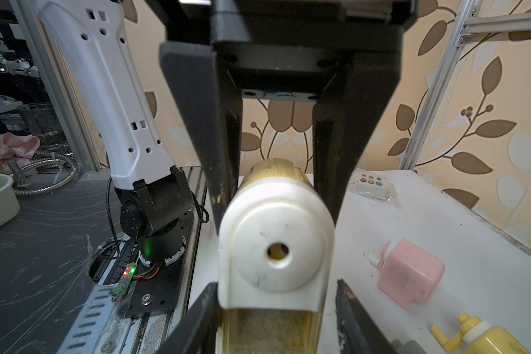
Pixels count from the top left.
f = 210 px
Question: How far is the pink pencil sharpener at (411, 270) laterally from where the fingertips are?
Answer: right: 0.188 meters

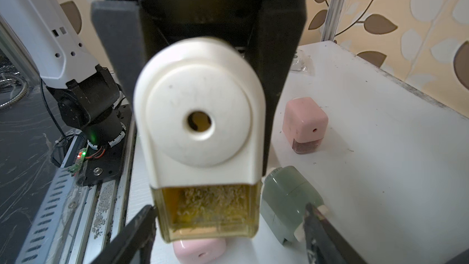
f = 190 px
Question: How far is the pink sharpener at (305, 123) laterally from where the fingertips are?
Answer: right: 0.126 meters

